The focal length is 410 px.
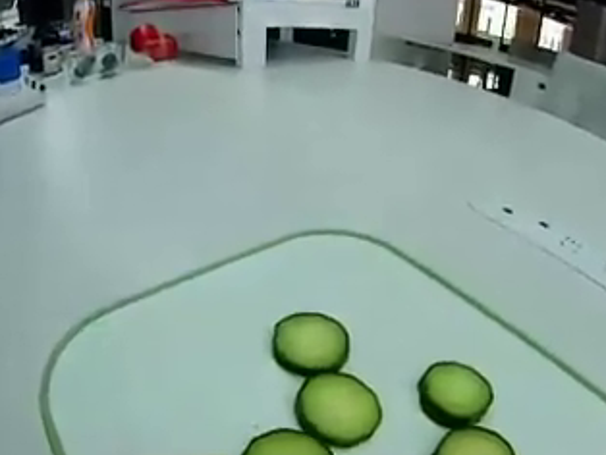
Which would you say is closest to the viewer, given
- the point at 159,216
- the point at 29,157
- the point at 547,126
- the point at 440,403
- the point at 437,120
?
the point at 440,403

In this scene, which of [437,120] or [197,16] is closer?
[437,120]

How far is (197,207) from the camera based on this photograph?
0.278m

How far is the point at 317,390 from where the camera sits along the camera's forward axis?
0.474 feet

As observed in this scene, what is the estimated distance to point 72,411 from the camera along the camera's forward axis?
12.9 centimetres

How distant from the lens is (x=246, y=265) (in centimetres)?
21.7

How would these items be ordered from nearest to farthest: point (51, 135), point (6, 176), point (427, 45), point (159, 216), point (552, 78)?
point (159, 216)
point (6, 176)
point (51, 135)
point (552, 78)
point (427, 45)

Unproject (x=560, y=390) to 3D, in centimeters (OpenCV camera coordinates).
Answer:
(12.2, 7.3, 15.2)

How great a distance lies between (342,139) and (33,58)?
1.071 metres

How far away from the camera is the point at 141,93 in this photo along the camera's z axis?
0.590 m

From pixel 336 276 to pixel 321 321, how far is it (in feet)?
0.138

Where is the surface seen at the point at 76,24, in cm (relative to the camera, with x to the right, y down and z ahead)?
(-64.9, -61.6, 94.9)

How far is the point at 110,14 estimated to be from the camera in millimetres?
5602

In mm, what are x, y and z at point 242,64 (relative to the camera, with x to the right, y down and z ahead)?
(-120, -334, 777)

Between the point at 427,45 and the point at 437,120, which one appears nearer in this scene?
the point at 437,120

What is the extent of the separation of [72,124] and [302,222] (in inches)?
15.01

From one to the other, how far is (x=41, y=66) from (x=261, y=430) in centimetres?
120.1

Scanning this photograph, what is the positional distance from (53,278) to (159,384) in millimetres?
110

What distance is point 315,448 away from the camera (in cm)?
10.9

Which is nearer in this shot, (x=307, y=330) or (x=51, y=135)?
(x=307, y=330)

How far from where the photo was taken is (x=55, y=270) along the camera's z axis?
208mm

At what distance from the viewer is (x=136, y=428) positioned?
0.127 meters

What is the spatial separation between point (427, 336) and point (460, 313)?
0.092 ft
